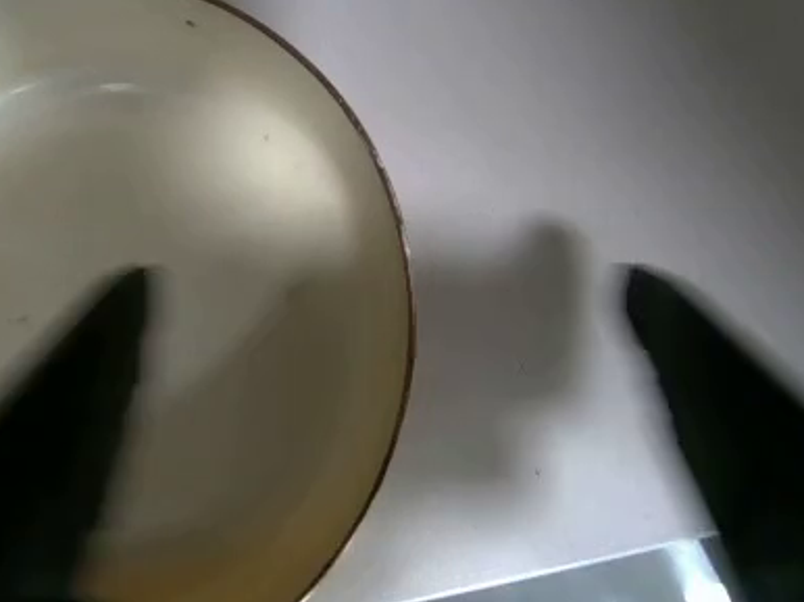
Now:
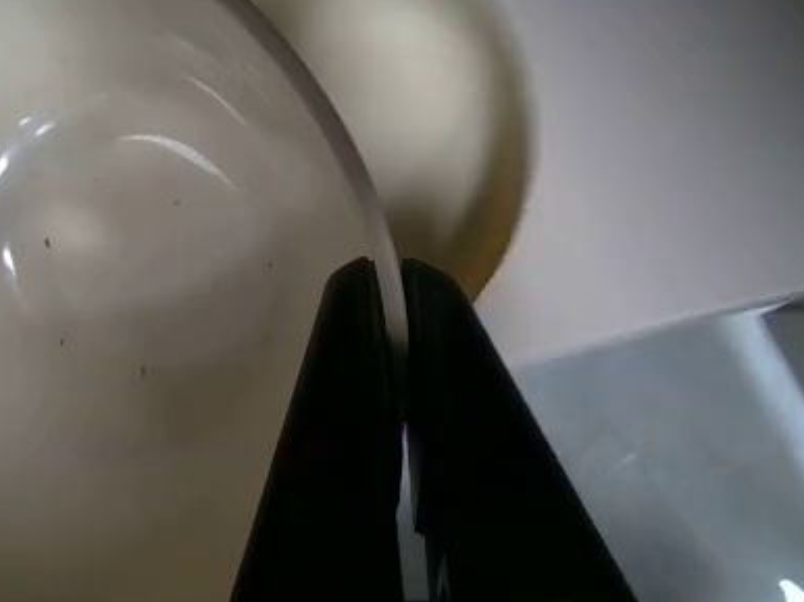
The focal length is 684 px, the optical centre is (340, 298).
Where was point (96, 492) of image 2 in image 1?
out of view
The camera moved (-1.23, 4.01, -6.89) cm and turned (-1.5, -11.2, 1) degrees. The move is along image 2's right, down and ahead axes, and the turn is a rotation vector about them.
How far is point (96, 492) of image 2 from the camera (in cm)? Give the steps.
In image 1: out of view, so can't triangulate
Depth ~ 17.7 cm
